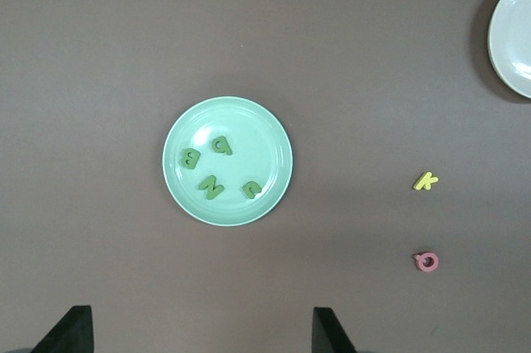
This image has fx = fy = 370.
Question: What vertical offset, in the gripper frame, lies between the green plate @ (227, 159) and the gripper's approach axis? (in mm)
Answer: Target offset 70 mm up.

Question: what's the forward distance to the green plate from the fingertips along the approach axis
(in mm)
Answer: 438 mm ahead.

Question: Is the green plate left or right of the gripper, and by how much? (in mm)
Answer: 13 mm to the right, more or less.

